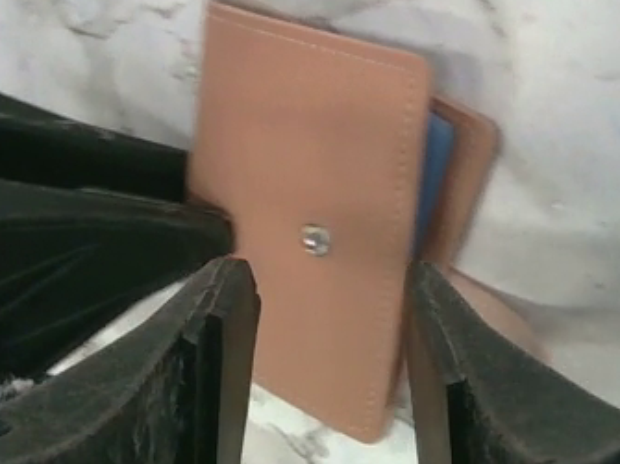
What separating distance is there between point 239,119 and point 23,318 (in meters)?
0.074

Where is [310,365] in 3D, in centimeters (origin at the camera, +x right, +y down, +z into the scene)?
(0.0, 3.5, 21.6)

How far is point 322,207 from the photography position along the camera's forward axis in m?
0.195

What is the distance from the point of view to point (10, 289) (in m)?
0.198

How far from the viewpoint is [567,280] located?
0.179 m

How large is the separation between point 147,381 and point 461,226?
0.115 meters

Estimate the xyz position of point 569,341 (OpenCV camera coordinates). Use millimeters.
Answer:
(60, 25, 183)

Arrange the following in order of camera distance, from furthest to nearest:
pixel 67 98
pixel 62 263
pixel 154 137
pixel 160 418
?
pixel 67 98, pixel 154 137, pixel 62 263, pixel 160 418

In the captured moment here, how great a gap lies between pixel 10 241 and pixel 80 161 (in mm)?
34

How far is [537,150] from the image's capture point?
0.172m

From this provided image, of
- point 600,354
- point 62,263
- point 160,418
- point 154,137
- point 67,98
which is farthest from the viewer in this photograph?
point 67,98

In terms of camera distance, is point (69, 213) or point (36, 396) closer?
point (36, 396)

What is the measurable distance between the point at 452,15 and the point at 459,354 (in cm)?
10.1

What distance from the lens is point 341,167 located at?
0.187 m

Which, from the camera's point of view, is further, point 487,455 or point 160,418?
point 160,418

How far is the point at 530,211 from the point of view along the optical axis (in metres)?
0.179

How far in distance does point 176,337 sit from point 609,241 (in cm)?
10.4

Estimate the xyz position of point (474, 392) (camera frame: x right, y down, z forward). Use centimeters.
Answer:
(1.7, 1.7, 8.5)

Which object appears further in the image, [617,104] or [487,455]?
[617,104]

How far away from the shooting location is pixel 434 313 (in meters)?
0.113

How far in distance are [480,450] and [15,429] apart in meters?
0.042

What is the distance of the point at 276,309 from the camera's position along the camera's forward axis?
0.714ft

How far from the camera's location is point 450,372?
0.300 ft
